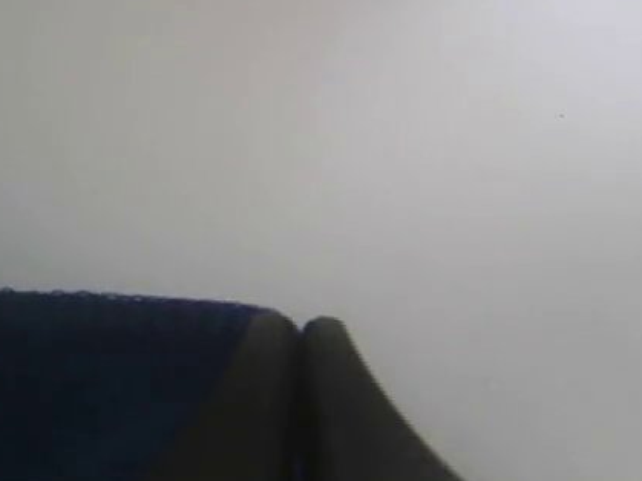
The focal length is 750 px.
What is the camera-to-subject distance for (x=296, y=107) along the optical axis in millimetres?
280

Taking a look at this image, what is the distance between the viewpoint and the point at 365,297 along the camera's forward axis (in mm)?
261

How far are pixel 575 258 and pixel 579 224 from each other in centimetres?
1.5

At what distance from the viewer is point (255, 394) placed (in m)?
0.09

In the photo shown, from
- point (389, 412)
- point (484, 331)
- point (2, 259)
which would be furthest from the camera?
point (484, 331)

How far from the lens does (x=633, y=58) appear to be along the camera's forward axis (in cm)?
35.1

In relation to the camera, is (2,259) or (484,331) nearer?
(2,259)

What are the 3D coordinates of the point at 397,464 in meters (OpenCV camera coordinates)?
(0.008, 0.022, 0.079)

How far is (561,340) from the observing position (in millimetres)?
282

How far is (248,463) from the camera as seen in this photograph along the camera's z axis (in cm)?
7.8

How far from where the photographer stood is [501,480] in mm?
254

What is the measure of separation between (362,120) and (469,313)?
8.2cm

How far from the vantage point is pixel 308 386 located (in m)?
0.10

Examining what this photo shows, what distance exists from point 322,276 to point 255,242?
26mm

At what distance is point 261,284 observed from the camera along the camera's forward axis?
0.821 ft

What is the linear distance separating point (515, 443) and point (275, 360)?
0.18 meters

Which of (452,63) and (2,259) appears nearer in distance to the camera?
(2,259)

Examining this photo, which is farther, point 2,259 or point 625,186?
point 625,186

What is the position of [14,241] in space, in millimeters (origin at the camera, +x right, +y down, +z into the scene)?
(-93, 0, 229)

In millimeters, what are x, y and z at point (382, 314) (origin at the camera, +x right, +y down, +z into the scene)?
(21, 25, 261)

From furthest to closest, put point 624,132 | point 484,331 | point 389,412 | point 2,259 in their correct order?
point 624,132 → point 484,331 → point 2,259 → point 389,412

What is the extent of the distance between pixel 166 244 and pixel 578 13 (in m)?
0.23
